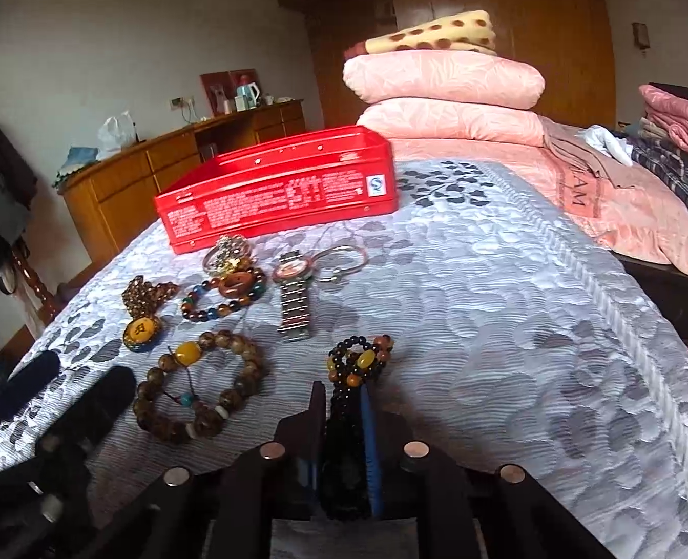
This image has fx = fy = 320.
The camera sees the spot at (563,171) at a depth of 64 centimetres.
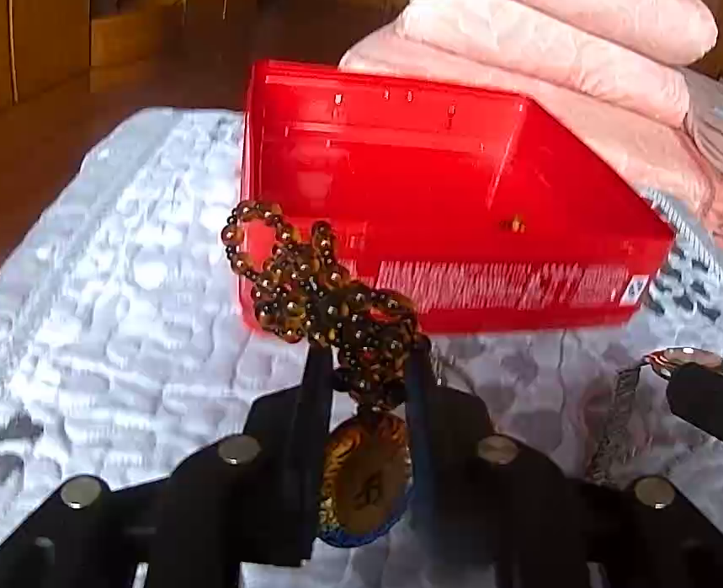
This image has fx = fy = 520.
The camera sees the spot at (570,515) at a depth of 7 centimetres.
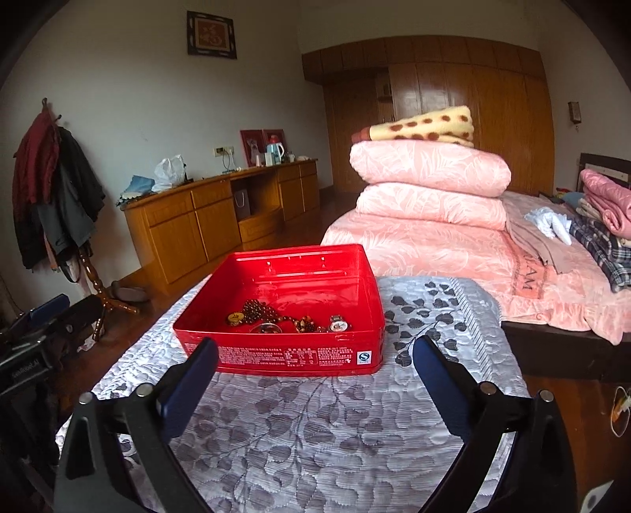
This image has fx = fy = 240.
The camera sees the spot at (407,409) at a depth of 20 centimetres.
